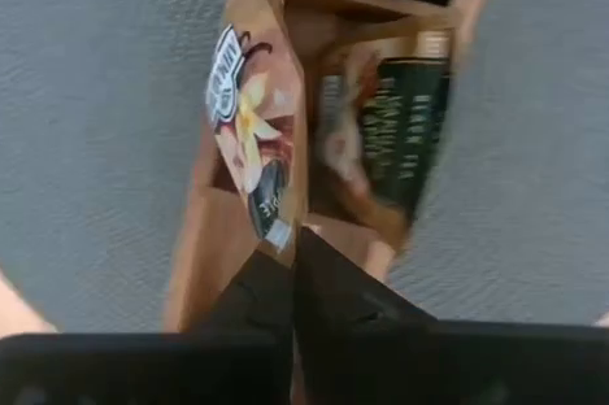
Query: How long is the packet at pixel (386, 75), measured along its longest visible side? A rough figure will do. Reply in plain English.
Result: Around 6 centimetres, longest side.
